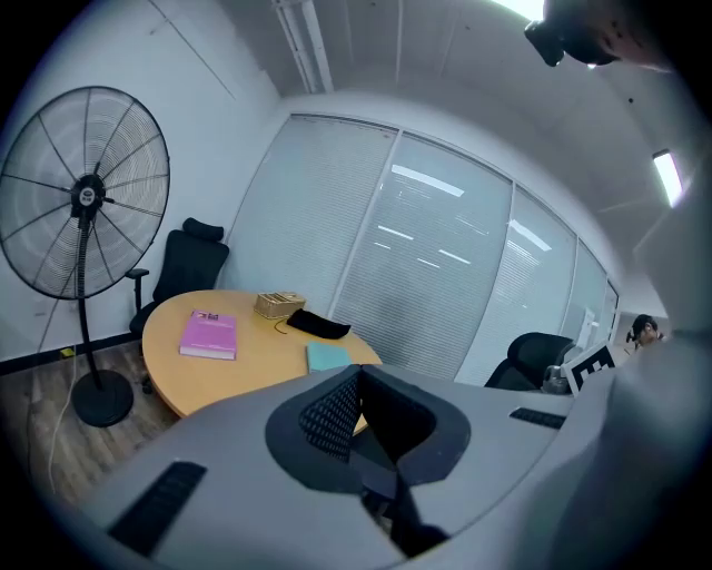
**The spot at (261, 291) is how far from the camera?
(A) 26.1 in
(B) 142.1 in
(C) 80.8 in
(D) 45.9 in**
D

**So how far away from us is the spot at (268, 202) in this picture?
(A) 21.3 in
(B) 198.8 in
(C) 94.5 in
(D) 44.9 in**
D

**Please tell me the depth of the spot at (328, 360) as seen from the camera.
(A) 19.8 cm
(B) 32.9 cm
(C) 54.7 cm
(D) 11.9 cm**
C

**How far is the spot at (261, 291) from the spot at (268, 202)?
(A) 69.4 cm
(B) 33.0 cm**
A

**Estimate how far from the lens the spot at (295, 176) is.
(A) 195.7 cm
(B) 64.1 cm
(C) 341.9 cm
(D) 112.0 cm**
D

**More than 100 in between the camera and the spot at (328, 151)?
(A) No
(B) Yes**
A

